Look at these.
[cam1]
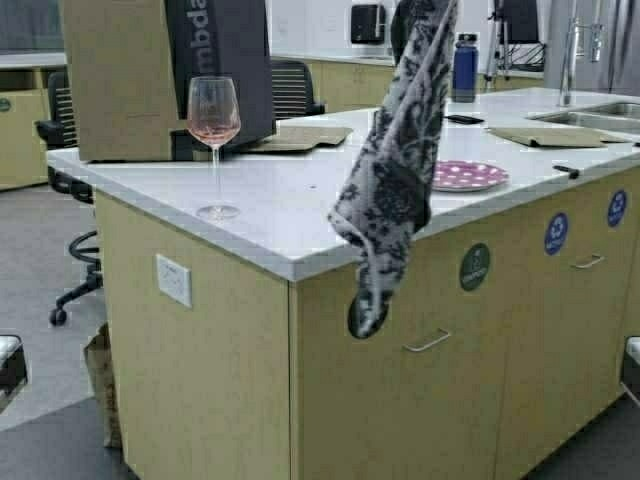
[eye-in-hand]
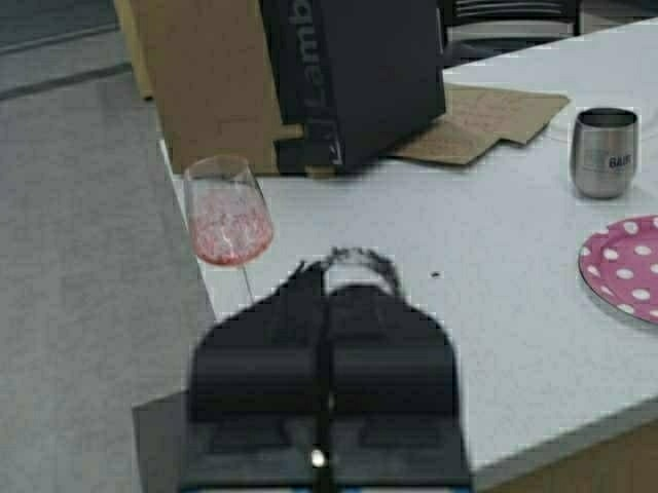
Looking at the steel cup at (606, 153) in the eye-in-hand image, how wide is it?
8.3 centimeters
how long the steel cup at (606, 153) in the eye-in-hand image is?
12.3 centimeters
